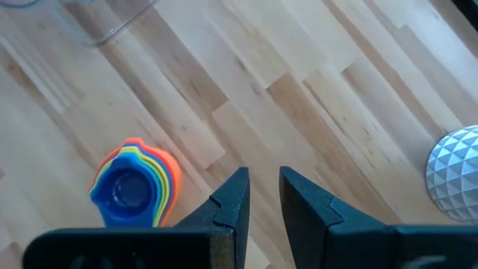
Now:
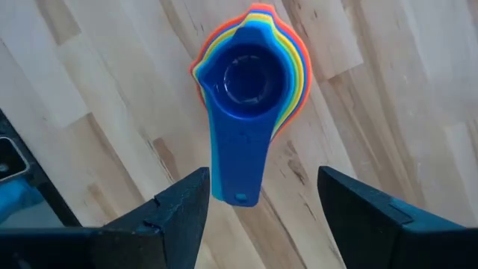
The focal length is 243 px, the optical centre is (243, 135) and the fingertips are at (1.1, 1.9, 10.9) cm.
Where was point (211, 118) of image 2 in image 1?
[105, 223]
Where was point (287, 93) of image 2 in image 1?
[156, 196]
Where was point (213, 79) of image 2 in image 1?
[103, 197]
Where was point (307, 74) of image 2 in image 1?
[171, 178]
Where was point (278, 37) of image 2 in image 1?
[143, 160]
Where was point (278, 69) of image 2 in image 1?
[146, 180]
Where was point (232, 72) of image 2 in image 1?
[120, 185]
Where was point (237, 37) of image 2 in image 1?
[113, 166]
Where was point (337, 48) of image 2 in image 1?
[206, 147]
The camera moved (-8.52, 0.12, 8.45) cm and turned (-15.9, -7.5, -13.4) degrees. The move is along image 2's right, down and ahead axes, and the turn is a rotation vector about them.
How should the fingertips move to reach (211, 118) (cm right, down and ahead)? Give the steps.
Match in image 1: (105, 223)
Lens distortion: small
Without the rotation = (105, 223) rotated by (15.9, 7.5, 13.4) degrees = (142, 123)
Parallax in x = 142 − 211 = -69 px
Pixels from centre = 142 − 243 = -101 px
Depth = (focal length × move right − pixels from centre × move ahead) / parallax = (243 × (-8.52) − (-101) × 8.45) / (-69) = (-2070.36 − (-853.45)) / (-69) = -1216.91 / (-69) = 17.6 cm
Right of the camera = (x − centre x) × depth / focal length = (211 − 243) × 17.6 / 243 = -2.3 cm
Down from the camera = (y − centre y) × depth / focal length = (118 − 135) × 17.6 / 243 = -1.2 cm
From the fingertips = (right, down, depth) − fingertips = (-2.3, -1.2, 17.6) − (1.1, 1.9, 10.9) = (-3.4, -3.1, 6.7) cm
Would the fingertips close on that exact spot? no
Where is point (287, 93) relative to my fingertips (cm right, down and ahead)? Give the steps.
Match in image 1: (156, 196)
Lens distortion: small
Without the rotation = (156, 196) rotated by (15.9, 7.5, 13.4) degrees = (188, 110)
Parallax in x = 188 − 287 = -99 px
Pixels from centre = 188 − 243 = -55 px
Depth = (focal length × move right − pixels from centre × move ahead) / parallax = (243 × (-8.52) − (-55) × 8.45) / (-99) = (-2070.36 − (-464.75)) / (-99) = -1605.61 / (-99) = 16.2 cm
Right of the camera = (x − centre x) × depth / focal length = (287 − 243) × 16.2 / 243 = 2.9 cm
Down from the camera = (y − centre y) × depth / focal length = (93 − 135) × 16.2 / 243 = -2.8 cm
From the fingertips = (right, down, depth) − fingertips = (2.9, -2.8, 16.2) − (1.1, 1.9, 10.9) = (1.8, -4.7, 5.3) cm
Would the fingertips close on that exact spot? no
